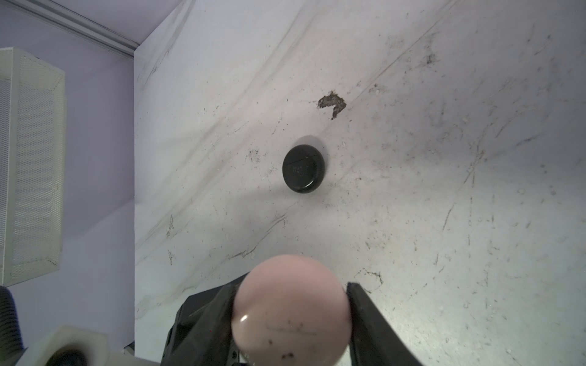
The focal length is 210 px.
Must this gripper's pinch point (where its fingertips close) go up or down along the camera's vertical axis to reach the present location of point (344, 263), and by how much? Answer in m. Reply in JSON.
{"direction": "down", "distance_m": 0.029}

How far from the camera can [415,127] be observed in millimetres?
177

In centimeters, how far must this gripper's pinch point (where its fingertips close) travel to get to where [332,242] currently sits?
12.9

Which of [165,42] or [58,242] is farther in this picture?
[165,42]

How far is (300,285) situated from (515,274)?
16.6 cm

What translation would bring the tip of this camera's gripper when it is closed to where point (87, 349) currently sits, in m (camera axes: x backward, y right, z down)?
(-0.022, -0.116, 0.040)

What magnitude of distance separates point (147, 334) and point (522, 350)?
598 mm

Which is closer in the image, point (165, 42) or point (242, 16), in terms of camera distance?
point (242, 16)

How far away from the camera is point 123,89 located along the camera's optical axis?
0.54 meters

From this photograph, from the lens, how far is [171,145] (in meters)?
0.41

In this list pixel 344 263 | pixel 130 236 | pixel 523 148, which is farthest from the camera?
pixel 130 236

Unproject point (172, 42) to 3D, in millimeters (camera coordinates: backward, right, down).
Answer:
(-418, -238, -260)

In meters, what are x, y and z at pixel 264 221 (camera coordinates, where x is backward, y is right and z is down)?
(-0.269, -0.033, 0.051)

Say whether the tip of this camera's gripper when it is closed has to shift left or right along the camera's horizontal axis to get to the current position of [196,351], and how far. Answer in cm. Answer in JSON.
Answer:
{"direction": "left", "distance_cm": 2.8}

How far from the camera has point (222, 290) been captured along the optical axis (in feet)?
0.29

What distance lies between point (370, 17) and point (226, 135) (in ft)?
0.75

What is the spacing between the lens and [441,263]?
164 millimetres

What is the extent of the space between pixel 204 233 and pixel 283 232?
16.1cm

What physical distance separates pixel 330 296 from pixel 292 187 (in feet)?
0.49

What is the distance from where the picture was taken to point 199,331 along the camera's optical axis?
0.07 meters

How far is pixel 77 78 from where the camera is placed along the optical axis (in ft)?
1.55

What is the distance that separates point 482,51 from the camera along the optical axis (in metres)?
0.15

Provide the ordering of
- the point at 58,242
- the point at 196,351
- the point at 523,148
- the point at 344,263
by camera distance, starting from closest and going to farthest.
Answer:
the point at 196,351
the point at 523,148
the point at 344,263
the point at 58,242

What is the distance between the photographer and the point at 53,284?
1.385 ft

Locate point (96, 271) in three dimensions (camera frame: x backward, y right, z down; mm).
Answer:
(-476, -449, 201)

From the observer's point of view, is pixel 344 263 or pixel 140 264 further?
pixel 140 264

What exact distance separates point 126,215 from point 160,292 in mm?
229
